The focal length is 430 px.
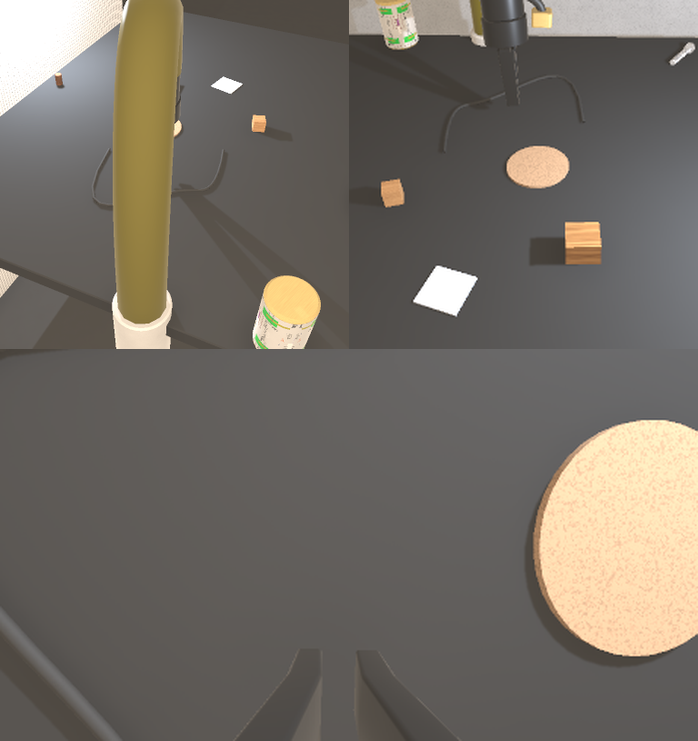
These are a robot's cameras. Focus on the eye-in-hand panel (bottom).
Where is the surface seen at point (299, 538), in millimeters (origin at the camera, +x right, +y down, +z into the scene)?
(-19, -3, 161)

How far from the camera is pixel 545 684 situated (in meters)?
0.191

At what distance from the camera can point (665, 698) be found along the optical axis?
20.6 centimetres

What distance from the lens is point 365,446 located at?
163mm

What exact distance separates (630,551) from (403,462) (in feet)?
0.341

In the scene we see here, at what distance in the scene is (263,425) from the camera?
0.154 m

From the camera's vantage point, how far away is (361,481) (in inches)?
6.47

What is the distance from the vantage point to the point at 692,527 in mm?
195

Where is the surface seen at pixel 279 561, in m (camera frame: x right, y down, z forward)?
(-0.027, 0.006, 0.160)

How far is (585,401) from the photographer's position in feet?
0.597

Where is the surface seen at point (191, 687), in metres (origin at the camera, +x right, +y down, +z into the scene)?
(-0.059, 0.053, 0.158)

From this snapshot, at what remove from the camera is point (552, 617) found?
0.189 m

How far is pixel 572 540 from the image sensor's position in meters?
0.182
